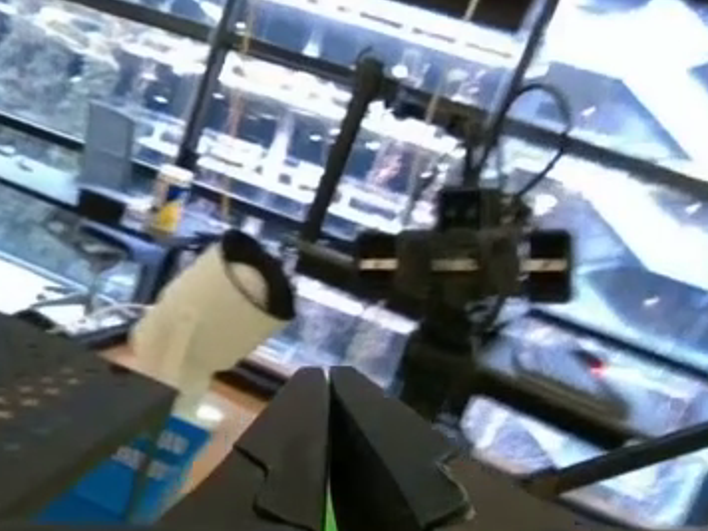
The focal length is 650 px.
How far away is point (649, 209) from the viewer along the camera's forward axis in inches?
129.20

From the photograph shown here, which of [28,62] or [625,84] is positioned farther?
[28,62]

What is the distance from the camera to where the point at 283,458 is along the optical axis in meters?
0.070

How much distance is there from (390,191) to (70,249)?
1.698 meters

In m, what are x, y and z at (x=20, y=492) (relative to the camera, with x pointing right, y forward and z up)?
(-0.097, 0.174, -0.066)

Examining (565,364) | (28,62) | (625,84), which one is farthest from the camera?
(28,62)

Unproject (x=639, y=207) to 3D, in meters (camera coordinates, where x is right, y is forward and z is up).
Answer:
(1.340, 3.286, 0.271)

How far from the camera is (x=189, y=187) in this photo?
2193 millimetres

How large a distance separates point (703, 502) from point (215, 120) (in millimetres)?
2792

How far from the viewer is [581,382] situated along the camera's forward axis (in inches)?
49.02

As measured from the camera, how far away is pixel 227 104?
3.431 metres

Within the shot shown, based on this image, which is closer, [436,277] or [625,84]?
[436,277]

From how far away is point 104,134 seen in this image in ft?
10.110

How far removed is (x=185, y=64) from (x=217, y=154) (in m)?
0.513

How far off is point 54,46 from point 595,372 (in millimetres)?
3353

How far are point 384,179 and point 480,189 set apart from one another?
8.449ft

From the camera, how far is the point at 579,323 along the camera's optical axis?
335.5 cm

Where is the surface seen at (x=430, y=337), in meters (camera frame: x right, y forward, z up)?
(0.082, 0.728, -0.079)

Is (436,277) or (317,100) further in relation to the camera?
(317,100)

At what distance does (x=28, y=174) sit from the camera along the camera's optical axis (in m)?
2.353

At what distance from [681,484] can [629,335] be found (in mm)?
872

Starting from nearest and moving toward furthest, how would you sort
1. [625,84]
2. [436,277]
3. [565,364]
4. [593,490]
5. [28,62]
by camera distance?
1. [436,277]
2. [593,490]
3. [565,364]
4. [625,84]
5. [28,62]

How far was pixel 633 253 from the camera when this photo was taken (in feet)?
10.833
